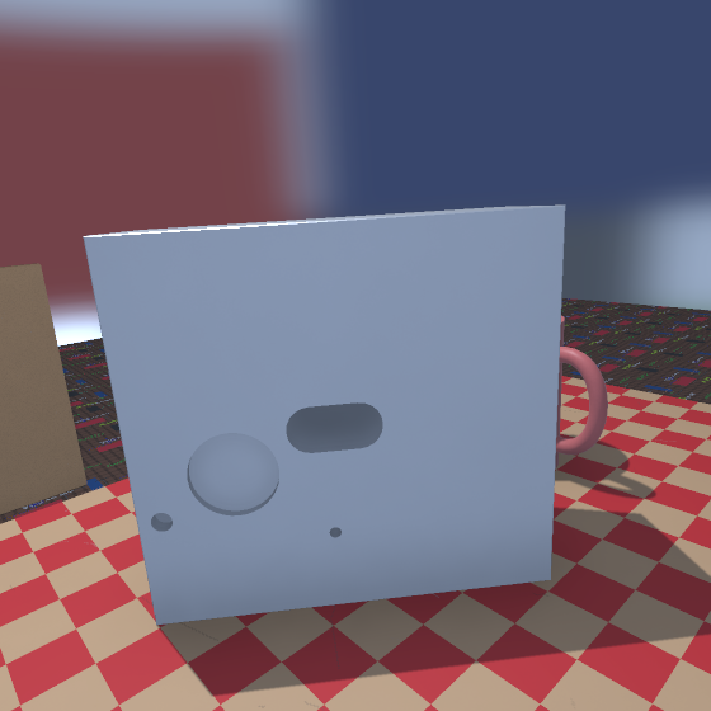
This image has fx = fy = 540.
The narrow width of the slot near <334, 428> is 0.02 metres.
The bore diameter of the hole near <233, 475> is 0.04 metres.
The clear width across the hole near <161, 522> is 0.01 metres.
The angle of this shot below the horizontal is 15°.
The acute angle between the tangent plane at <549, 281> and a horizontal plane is 90°.
